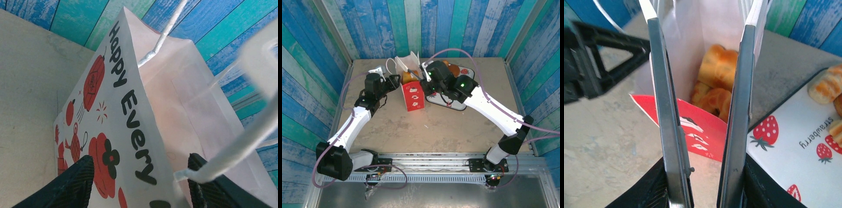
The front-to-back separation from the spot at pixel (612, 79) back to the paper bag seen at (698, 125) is 52 millimeters.
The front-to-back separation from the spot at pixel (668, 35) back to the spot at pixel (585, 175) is 157 millimeters.
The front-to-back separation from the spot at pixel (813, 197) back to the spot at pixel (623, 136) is 92 millimeters.
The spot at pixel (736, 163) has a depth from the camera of 77 millimeters.
